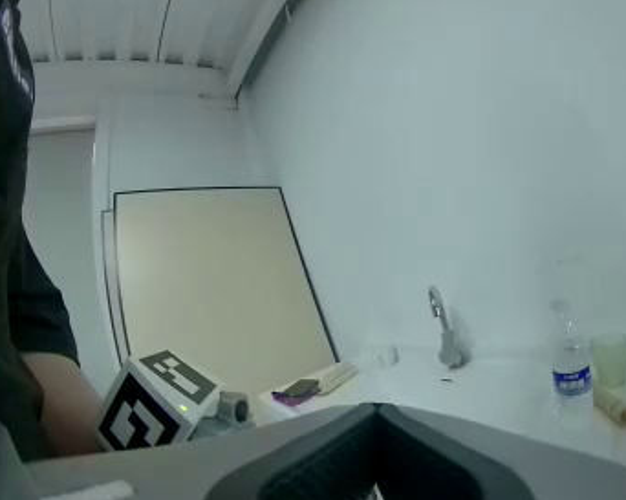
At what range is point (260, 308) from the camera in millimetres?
1408

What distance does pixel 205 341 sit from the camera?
1242 mm

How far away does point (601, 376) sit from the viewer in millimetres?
313

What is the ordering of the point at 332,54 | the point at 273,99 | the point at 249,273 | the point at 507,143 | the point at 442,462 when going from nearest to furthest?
the point at 442,462, the point at 507,143, the point at 332,54, the point at 249,273, the point at 273,99

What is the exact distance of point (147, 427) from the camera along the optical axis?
148 millimetres

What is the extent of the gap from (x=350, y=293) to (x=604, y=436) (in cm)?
106.8

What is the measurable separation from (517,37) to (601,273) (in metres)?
0.642

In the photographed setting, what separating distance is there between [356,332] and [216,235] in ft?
2.842

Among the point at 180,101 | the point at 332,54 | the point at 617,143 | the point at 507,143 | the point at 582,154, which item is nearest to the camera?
the point at 617,143

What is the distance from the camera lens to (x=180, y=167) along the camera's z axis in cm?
184.4

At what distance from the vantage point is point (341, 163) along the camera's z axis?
3.915 feet

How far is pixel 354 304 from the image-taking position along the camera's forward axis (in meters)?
1.233

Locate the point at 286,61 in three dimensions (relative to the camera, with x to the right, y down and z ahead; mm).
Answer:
(-210, -1161, 1582)

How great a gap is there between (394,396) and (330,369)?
0.330m

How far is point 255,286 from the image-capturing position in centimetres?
144.3

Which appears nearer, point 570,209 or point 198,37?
point 570,209

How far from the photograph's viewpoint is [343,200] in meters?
1.212

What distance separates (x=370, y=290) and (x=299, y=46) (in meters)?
1.420

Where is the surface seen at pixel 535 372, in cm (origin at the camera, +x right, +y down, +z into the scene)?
(52.1, 29.9, 48.4)

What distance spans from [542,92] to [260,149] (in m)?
1.793

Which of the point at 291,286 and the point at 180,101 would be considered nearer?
the point at 291,286

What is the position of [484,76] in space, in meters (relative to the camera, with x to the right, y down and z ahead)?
(0.441, -0.495, 0.597)

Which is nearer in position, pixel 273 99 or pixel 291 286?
pixel 291 286
